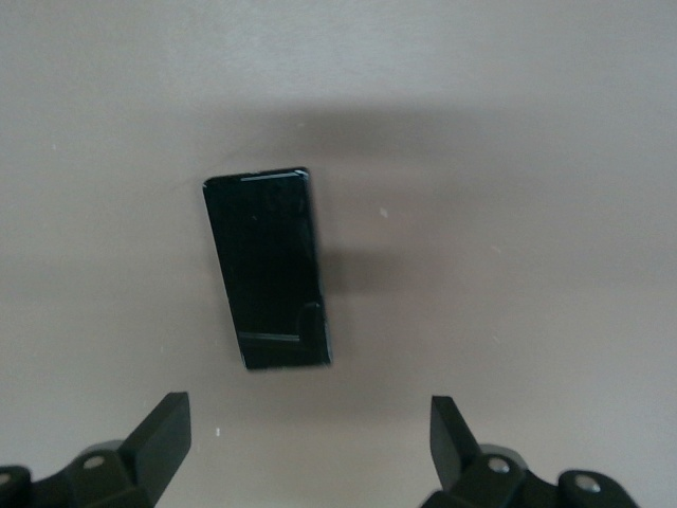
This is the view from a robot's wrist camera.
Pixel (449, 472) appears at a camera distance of 122 mm.
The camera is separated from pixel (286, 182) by 272 mm.
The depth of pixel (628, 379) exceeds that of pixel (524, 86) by 87 mm.
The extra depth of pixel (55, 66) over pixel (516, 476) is 155 mm.
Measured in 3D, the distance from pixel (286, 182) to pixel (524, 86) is 166 mm.
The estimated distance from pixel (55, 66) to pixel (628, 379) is 492 mm.
